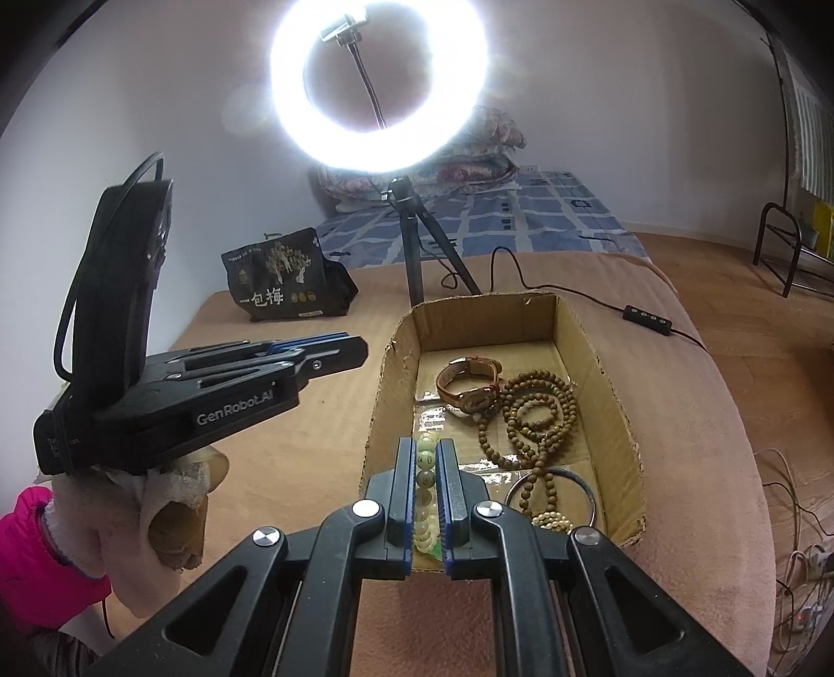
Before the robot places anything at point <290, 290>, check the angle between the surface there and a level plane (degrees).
Around 74°
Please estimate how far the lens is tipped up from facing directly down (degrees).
Around 55°
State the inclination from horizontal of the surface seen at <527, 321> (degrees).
Around 84°
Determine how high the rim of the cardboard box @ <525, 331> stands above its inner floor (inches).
Around 2.3 in
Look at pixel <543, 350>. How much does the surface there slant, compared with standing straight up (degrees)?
Around 86°
